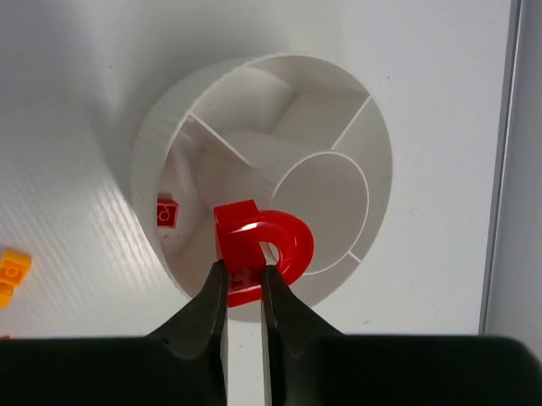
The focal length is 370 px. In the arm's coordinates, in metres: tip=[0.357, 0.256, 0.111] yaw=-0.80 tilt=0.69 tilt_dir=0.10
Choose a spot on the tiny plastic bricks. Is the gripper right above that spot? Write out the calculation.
Tiny plastic bricks: at (166, 213)
Where the gripper would land: (245, 269)
Error right in the picture ~ -0.005 m
Error up in the picture ~ -0.006 m (measured parallel to the ground, though from here the point appears above the landing spot)
Picture right, in the arm's axes = (cos(yaw), sin(yaw)) = (cos(-0.80), sin(-0.80)) = (0.697, -0.717)
Picture up, in the arm's axes = (-sin(yaw), cos(yaw)) = (0.717, 0.697)
Move = error right * picture right + error up * picture up = -0.005 * (0.697, -0.717) + (-0.006) * (0.717, 0.697) = (-0.008, -0.001) m
Goal = tip + move = (0.357, 0.256) + (-0.008, -0.001) = (0.349, 0.255) m
Distance to move = sqrt((-0.008)**2 + (-0.001)**2) = 0.008 m
Lined up (within 0.02 m)? 0.008 < 0.02, so yes
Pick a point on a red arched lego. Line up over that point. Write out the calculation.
Red arched lego: at (240, 227)
Where the gripper would land: (245, 269)
Error right in the picture ~ -0.005 m
Error up in the picture ~ 0.020 m
Picture right, in the arm's axes = (cos(yaw), sin(yaw)) = (cos(-0.80), sin(-0.80)) = (0.697, -0.717)
Picture up, in the arm's axes = (-sin(yaw), cos(yaw)) = (0.717, 0.697)
Move = error right * picture right + error up * picture up = -0.005 * (0.697, -0.717) + 0.020 * (0.717, 0.697) = (0.011, 0.018) m
Goal = tip + move = (0.357, 0.256) + (0.011, 0.018) = (0.368, 0.274) m
Distance to move = sqrt(0.011**2 + 0.018**2) = 0.021 m
Lined up already (within 0.02 m)? 0.021 >= 0.02, so no
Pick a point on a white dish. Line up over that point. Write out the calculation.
White dish: at (144, 153)
Where the gripper would land: (245, 269)
Error right in the picture ~ -0.023 m
Error up in the picture ~ 0.039 m
Picture right, in the arm's axes = (cos(yaw), sin(yaw)) = (cos(-0.80), sin(-0.80)) = (0.697, -0.717)
Picture up, in the arm's axes = (-sin(yaw), cos(yaw)) = (0.717, 0.697)
Move = error right * picture right + error up * picture up = -0.023 * (0.697, -0.717) + 0.039 * (0.717, 0.697) = (0.012, 0.044) m
Goal = tip + move = (0.357, 0.256) + (0.012, 0.044) = (0.369, 0.300) m
Distance to move = sqrt(0.012**2 + 0.044**2) = 0.046 m
Lined up already (within 0.02 m)? 0.046 >= 0.02, so no
